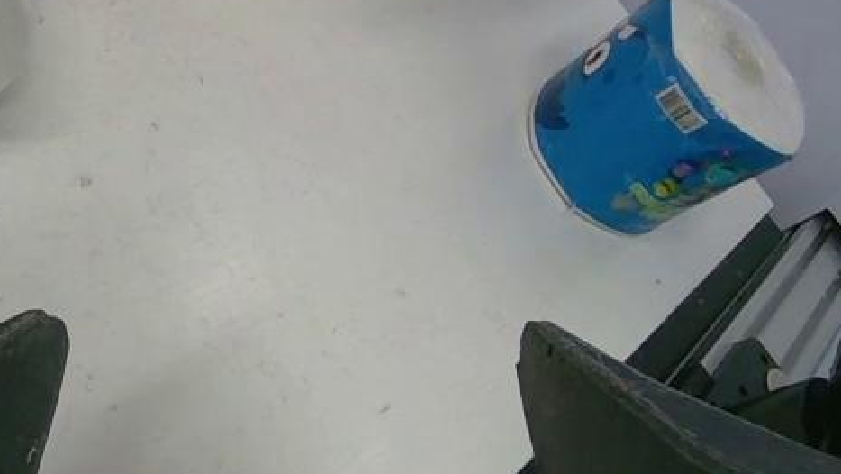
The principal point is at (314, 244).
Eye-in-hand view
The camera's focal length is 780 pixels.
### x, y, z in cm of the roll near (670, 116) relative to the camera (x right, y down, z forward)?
[17.6, -6.3, 38.4]

